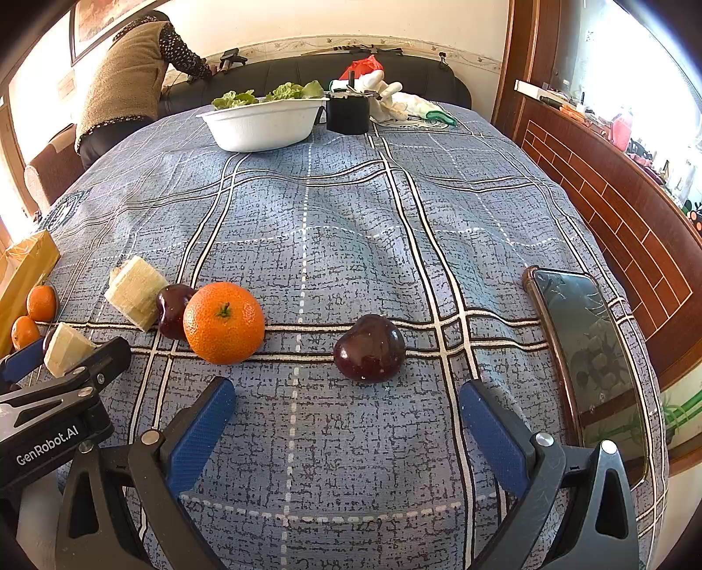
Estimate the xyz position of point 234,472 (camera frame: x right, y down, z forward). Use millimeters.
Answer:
(-47, 71, 89)

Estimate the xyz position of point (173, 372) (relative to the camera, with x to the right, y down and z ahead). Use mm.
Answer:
(-90, 36, 116)

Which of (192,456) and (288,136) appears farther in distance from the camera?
(288,136)

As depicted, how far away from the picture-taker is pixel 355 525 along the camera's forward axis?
0.076m

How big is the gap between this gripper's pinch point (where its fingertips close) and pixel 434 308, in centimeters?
5.5

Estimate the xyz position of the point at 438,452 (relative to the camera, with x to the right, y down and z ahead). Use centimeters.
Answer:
(3.7, 6.1, 9.4)

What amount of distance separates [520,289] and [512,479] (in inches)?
4.82

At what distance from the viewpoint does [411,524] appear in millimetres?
74

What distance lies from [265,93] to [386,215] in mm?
1410

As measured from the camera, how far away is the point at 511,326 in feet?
0.424

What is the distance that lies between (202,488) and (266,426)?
43 millimetres

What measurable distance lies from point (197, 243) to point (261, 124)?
139 millimetres

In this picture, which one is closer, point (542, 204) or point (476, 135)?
point (542, 204)

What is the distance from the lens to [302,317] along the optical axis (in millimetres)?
137

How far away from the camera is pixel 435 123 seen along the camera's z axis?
1.098ft

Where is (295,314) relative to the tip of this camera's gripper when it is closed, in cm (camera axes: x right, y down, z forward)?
(-2.8, -3.1, 0.9)

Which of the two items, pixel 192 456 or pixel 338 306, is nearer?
pixel 192 456

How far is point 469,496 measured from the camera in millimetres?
78

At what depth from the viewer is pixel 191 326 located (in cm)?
10.2

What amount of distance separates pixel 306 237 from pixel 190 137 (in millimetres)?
399

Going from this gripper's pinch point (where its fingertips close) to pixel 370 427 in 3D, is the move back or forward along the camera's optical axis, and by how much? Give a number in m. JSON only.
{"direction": "back", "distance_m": 0.026}

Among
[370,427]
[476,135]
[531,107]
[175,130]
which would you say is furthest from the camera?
[531,107]

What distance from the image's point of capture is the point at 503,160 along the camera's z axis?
245 millimetres

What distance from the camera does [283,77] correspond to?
0.997 m

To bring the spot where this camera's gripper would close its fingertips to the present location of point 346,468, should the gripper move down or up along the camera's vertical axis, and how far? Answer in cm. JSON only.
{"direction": "down", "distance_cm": 2.9}

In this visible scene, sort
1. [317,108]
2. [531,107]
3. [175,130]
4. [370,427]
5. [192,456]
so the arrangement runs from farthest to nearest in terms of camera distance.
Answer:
[531,107]
[175,130]
[317,108]
[370,427]
[192,456]

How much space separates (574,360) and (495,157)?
255 mm
